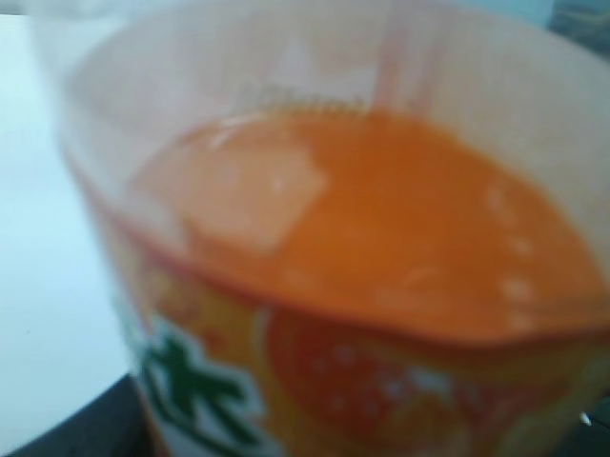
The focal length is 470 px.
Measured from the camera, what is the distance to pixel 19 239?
0.241 meters

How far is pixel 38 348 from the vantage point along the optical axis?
19.3 centimetres

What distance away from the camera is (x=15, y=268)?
22.6 cm

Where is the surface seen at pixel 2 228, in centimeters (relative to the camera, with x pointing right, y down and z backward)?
(-15.7, 0.8, -24.6)

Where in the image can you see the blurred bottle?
(334, 267)

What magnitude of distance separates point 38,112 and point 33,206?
116mm

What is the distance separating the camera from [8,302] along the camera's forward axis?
210mm

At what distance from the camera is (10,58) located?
41.2 centimetres

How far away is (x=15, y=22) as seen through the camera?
0.476 metres

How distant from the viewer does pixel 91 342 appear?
19.7 centimetres

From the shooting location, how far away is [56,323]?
0.203 metres

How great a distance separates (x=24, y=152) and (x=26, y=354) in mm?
161

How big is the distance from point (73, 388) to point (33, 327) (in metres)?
0.038

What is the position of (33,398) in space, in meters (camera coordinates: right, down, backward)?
(-0.101, 0.069, -0.176)
